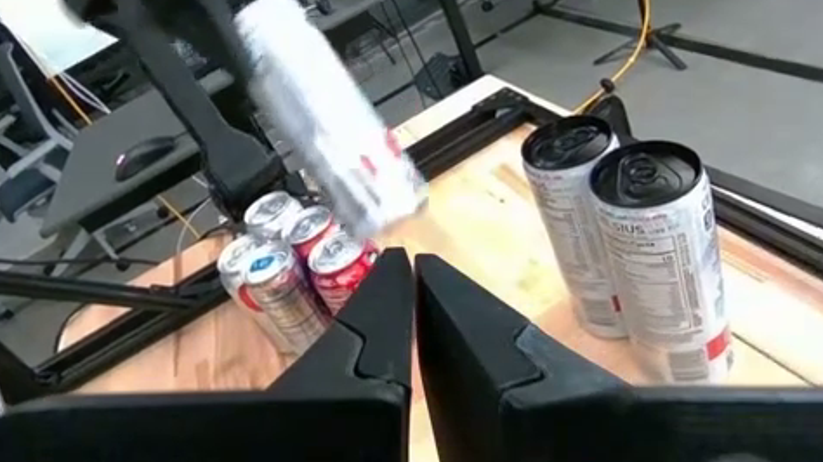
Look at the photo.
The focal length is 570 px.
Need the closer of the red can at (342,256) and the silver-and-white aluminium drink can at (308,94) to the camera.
silver-and-white aluminium drink can
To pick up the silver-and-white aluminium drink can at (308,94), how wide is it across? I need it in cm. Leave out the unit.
5.3
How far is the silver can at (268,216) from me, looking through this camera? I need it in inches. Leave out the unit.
23.2
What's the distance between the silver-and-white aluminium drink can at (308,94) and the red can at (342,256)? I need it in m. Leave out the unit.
0.194
